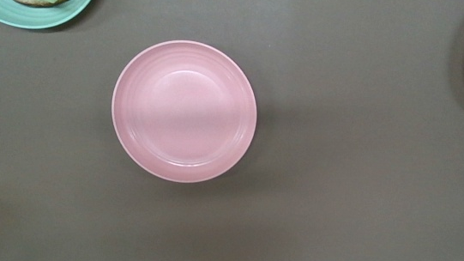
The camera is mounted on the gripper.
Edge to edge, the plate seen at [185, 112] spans 19.7 centimeters.
